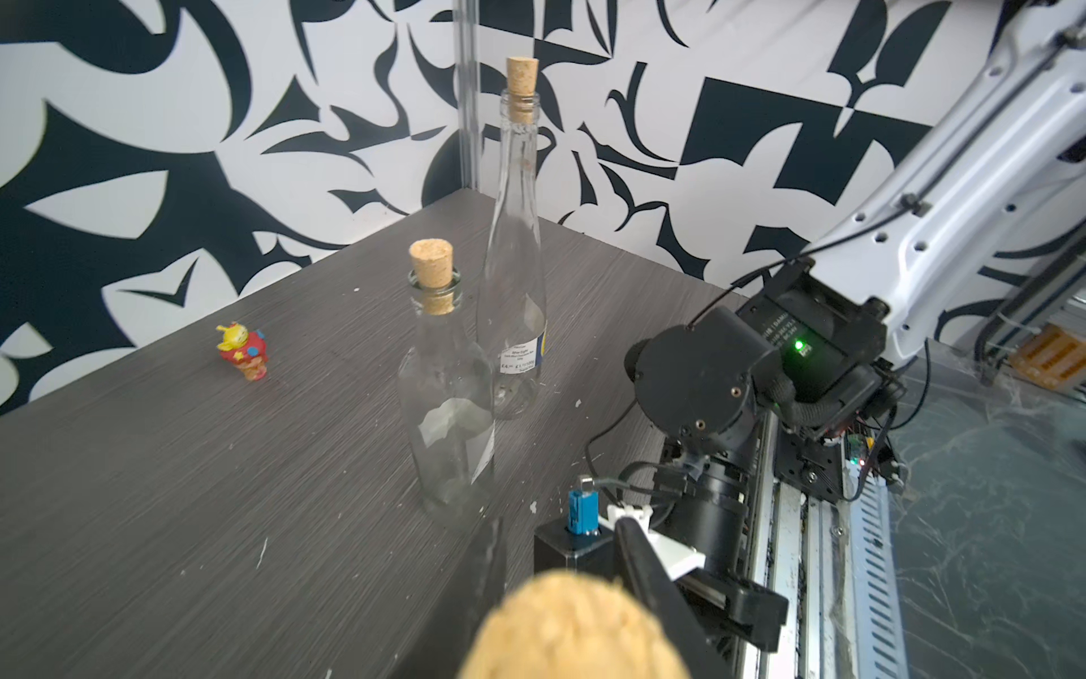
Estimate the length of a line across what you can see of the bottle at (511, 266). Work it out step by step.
Actual size ≈ 33.4 cm
Edges: (511, 58), (511, 418)
Size in pixels = 418 − 58 = 360 px
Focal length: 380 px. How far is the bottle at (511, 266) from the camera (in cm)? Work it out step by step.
Distance = focal length × actual size / size in pixels = 380 × 33.4 / 360 = 35.3 cm
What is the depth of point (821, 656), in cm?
32.3
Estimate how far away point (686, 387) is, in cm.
19.1
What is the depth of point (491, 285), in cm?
34.9
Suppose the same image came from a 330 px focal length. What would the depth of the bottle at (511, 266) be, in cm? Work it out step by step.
Distance = focal length × actual size / size in pixels = 330 × 33.4 / 360 = 30.6 cm
